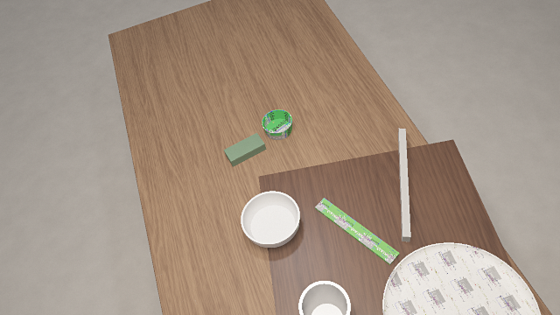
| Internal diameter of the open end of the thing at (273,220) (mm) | 110 |
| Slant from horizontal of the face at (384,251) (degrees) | 1 |
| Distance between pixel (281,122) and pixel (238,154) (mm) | 135 |
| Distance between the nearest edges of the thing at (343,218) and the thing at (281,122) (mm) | 185 |
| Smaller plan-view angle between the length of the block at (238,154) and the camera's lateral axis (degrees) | 29 |
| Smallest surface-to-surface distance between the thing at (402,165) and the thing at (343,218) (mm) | 25 |
